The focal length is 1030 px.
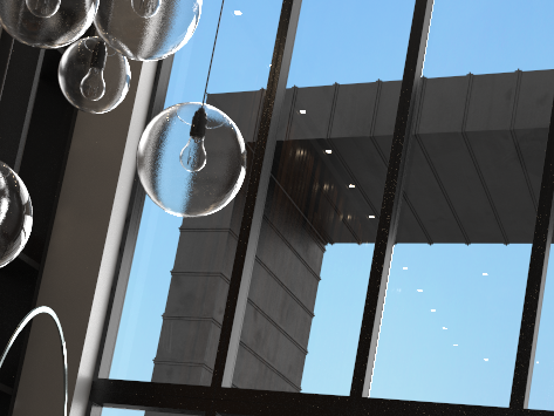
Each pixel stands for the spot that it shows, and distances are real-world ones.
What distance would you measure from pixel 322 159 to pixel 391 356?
53.0 inches

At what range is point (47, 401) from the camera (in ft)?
20.0

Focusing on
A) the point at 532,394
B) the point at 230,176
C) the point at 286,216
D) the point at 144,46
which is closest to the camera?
the point at 144,46

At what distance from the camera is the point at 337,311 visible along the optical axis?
235 inches

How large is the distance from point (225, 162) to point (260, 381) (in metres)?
3.90

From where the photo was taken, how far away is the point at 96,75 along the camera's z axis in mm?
2414

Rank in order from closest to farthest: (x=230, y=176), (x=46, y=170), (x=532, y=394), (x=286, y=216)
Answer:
1. (x=230, y=176)
2. (x=532, y=394)
3. (x=286, y=216)
4. (x=46, y=170)

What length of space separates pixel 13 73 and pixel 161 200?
468 cm

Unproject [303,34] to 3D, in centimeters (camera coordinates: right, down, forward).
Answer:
(16, -104, 687)

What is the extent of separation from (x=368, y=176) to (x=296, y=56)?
3.31 feet

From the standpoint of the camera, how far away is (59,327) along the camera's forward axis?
443 cm

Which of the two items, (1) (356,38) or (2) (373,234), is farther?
(1) (356,38)

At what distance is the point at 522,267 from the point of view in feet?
18.6

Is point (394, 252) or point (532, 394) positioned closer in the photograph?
point (532, 394)

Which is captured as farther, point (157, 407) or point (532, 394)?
point (157, 407)

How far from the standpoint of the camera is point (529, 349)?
17.5 ft

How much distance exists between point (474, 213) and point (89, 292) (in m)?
2.32

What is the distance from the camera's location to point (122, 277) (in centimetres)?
654

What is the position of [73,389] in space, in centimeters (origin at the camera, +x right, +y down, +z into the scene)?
(-123, 106, 607)

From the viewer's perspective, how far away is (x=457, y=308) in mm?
5699

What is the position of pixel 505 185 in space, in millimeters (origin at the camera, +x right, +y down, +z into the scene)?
(1244, -102, 5917)

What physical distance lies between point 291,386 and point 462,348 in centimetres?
98

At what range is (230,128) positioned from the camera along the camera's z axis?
223 cm
